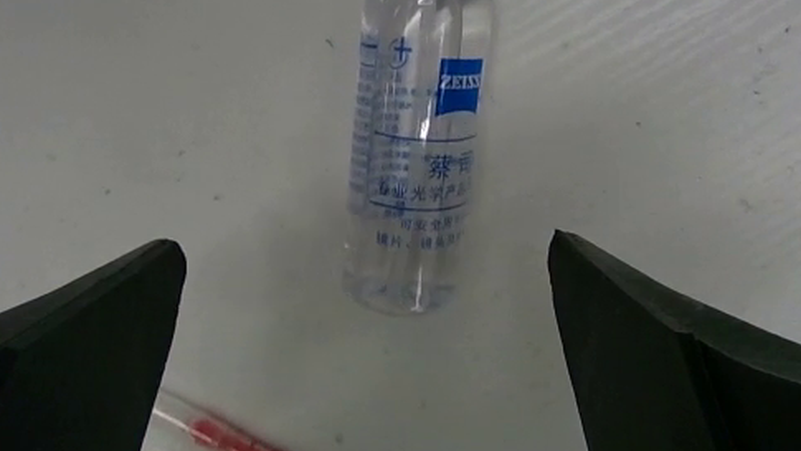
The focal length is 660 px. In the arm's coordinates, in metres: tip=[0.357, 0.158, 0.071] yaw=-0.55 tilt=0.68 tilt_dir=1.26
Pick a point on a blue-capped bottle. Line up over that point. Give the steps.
Blue-capped bottle: pixel (426, 38)
Spot straight below the gripper: (385, 220)
Gap right in the image ≈ 0.011 m
Gap up in the image ≈ 0.047 m
Image right, in the arm's axes = (cos(yaw), sin(yaw)) = (cos(-0.55), sin(-0.55)) = (0.853, -0.523)
Image up, in the arm's axes = (-sin(yaw), cos(yaw)) = (0.523, 0.853)
Move = gap right · image right + gap up · image up = 0.011 · (0.853, -0.523) + 0.047 · (0.523, 0.853) = (0.034, 0.034) m
New position = tip + move = (0.357, 0.158) + (0.034, 0.034) = (0.391, 0.192) m
Distance to move = √(0.034² + 0.034²) = 0.048 m
Lined up already (within 0.02 m)? 0.048 ≥ 0.02, so no
